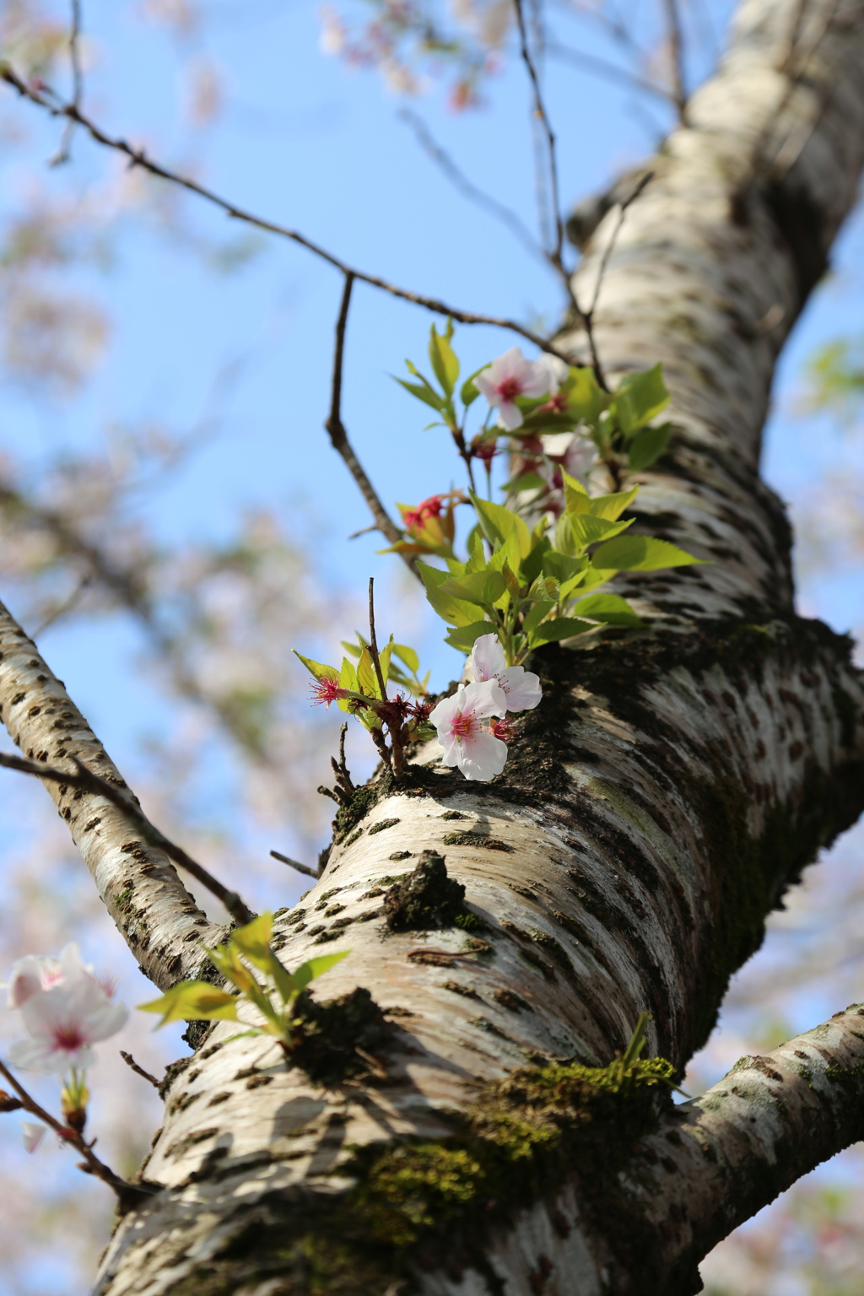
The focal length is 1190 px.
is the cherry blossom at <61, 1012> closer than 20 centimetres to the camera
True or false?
False.
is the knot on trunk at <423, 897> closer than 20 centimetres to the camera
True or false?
False.
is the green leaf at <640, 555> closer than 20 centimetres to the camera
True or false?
False.
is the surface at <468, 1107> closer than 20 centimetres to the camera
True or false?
False.
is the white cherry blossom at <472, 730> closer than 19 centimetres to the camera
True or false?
False.
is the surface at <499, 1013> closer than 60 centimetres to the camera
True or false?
True.
